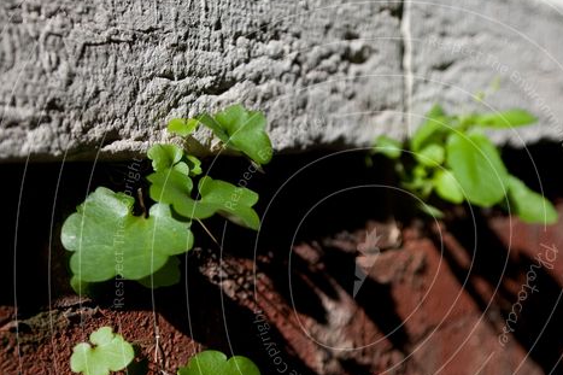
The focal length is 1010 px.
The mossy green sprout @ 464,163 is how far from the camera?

Around 31.5 cm.

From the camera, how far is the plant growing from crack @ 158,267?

The camera is 24.3 cm from the plant growing from crack @ 158,267.

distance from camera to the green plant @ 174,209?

Its depth is about 25.1 cm.

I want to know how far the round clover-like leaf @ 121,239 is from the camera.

24.6 cm from the camera.

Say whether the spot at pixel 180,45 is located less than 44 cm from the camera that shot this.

yes

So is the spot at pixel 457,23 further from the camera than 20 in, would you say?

no

